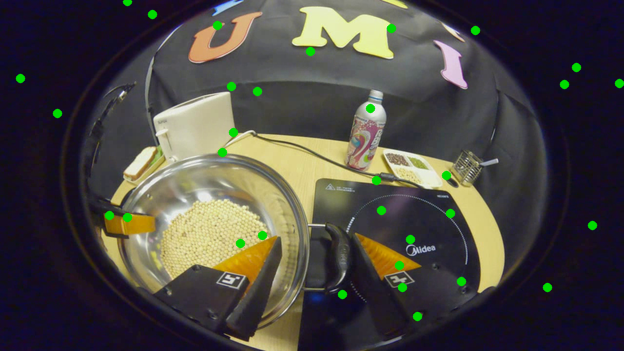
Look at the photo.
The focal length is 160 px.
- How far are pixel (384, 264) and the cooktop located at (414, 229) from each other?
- roughly 11.8 cm
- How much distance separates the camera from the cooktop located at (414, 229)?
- roughly 16.6 cm
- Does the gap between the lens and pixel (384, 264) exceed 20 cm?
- no
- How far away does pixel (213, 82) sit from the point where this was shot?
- roughly 39.1 cm
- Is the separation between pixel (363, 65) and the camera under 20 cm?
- no
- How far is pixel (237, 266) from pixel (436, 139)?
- roughly 80.8 cm
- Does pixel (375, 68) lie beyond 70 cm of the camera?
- no
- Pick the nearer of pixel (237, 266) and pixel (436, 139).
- pixel (237, 266)
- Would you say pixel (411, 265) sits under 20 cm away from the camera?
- yes
